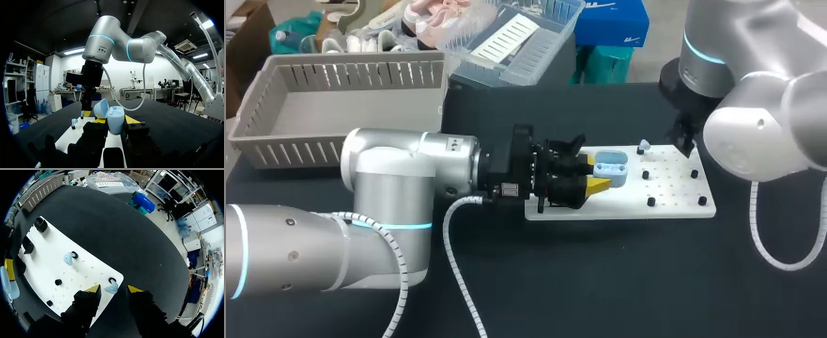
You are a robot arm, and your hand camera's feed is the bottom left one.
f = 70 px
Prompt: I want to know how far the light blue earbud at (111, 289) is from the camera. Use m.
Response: That's 0.095 m.

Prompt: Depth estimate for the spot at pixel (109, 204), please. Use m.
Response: Approximately 0.173 m.

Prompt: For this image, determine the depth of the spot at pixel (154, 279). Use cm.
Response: It's 16.2 cm away.

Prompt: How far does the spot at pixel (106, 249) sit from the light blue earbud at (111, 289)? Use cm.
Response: 8.1 cm or so.

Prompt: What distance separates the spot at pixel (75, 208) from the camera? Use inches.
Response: Close to 5.8 in.

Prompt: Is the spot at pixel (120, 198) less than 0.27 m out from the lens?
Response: No.

